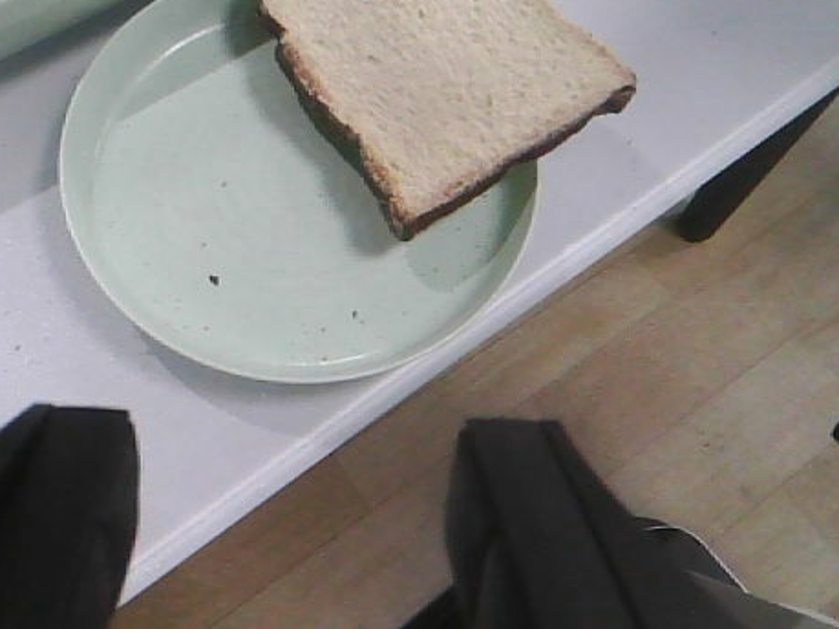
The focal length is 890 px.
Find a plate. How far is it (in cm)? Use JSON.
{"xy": [223, 225], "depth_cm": 35.3}
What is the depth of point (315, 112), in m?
0.35
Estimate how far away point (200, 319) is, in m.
0.34
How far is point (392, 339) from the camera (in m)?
0.34
